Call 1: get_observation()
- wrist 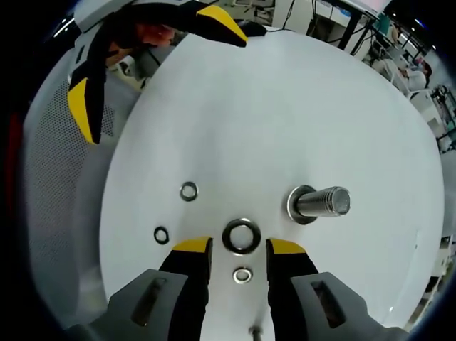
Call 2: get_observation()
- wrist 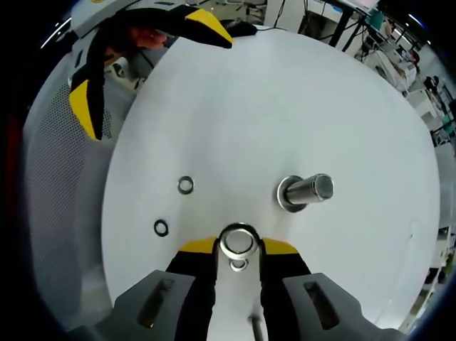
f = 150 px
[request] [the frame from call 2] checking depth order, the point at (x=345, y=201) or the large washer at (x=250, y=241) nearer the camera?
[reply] The large washer at (x=250, y=241), I think.
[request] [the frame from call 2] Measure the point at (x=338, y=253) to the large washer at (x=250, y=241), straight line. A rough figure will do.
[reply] Approximately 12cm.
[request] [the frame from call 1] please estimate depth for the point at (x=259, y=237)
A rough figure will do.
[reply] About 13cm from the camera.
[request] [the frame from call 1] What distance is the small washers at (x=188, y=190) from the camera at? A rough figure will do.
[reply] The camera is 14cm from the small washers at (x=188, y=190).
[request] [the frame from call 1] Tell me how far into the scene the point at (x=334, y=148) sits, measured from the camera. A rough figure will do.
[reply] It's roughly 15cm from the lens.
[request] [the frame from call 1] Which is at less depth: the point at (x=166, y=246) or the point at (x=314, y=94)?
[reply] The point at (x=166, y=246) is closest.
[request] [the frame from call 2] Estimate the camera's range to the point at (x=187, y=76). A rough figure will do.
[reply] The point at (x=187, y=76) sits about 19cm away.
